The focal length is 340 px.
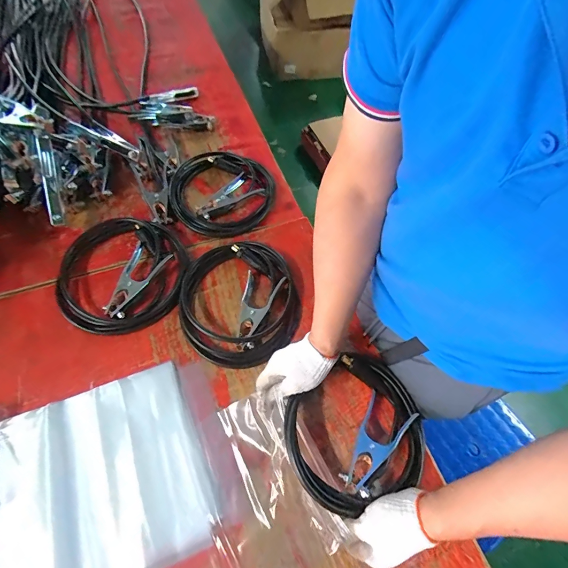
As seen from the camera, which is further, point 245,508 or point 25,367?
point 25,367

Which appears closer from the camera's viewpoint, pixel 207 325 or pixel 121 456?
pixel 121 456

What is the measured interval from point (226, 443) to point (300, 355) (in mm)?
190

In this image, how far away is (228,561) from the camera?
47.6 cm

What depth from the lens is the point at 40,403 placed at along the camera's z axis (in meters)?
0.566

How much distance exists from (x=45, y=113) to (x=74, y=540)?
0.796 metres

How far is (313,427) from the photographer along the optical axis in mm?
563

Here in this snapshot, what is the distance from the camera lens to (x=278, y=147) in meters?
2.017

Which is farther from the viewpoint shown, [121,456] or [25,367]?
[25,367]

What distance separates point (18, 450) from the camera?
0.535m

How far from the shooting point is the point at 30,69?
0.954 meters

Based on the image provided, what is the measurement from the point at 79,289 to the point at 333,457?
55.7 centimetres

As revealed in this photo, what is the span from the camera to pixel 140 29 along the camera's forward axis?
1163 millimetres

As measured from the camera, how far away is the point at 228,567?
0.473m

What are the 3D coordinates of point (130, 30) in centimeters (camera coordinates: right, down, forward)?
(-52.0, -86.2, 115.2)

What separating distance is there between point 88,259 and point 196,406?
14.77 inches

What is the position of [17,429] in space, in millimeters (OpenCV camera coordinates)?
(-421, 230, 537)

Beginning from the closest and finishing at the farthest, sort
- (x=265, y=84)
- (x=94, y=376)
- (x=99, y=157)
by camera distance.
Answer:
(x=94, y=376) < (x=99, y=157) < (x=265, y=84)

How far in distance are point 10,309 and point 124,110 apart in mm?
574

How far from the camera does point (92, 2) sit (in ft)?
3.966

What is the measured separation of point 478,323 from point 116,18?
58.19 inches

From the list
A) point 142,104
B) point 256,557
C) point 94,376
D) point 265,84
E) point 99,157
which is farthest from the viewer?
point 265,84

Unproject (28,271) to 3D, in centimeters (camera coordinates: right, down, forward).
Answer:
(-51.1, -2.4, 67.8)
